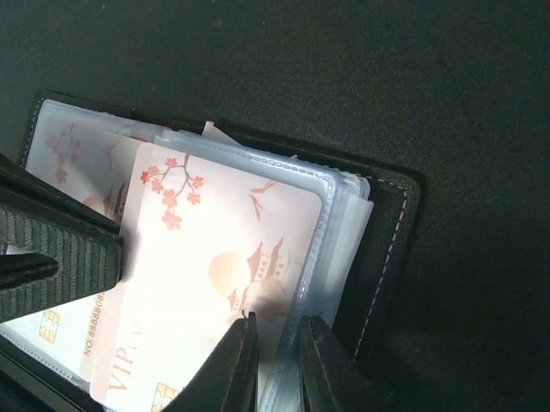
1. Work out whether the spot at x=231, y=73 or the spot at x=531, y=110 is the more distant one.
The spot at x=231, y=73.
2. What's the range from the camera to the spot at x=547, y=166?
About 0.082 m.
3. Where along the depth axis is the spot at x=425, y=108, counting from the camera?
About 0.093 m.
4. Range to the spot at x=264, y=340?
About 0.094 m.
